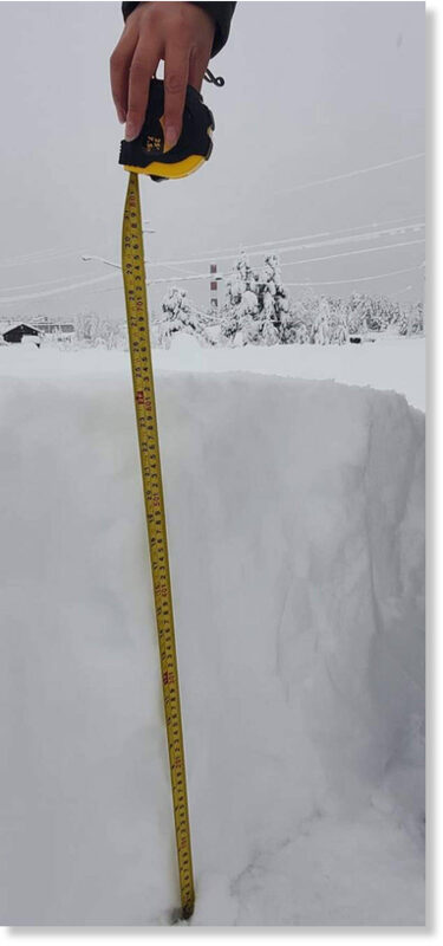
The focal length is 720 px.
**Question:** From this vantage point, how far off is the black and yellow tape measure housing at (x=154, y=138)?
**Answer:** The camera is separated from the black and yellow tape measure housing at (x=154, y=138) by 25.5 inches.

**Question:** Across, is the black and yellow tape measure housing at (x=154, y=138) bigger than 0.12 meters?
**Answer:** Nope.

